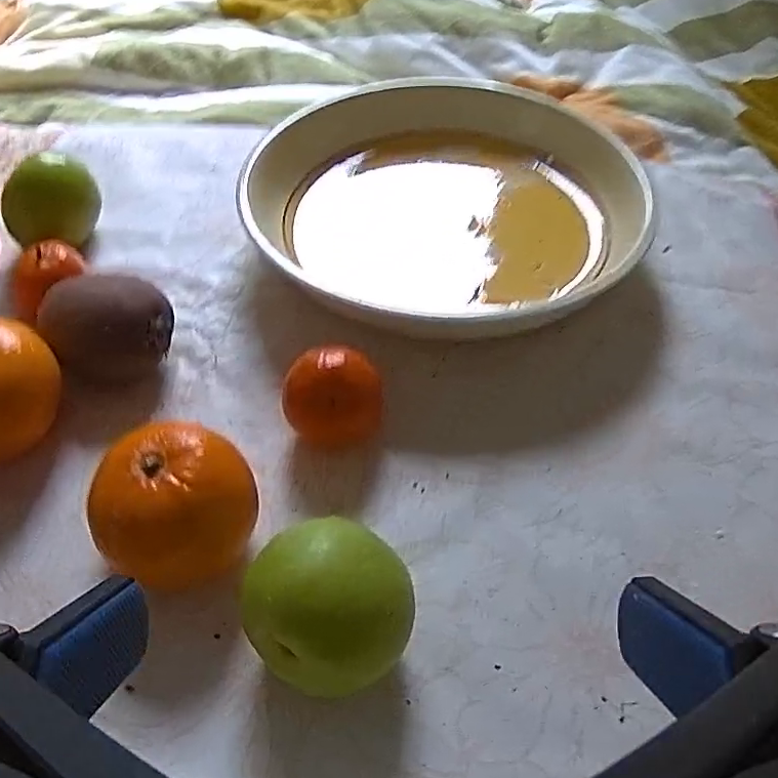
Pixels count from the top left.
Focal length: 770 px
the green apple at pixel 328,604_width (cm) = 5.2
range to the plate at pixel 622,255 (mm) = 324
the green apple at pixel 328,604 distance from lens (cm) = 20.7
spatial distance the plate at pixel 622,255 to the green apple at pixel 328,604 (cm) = 20.8
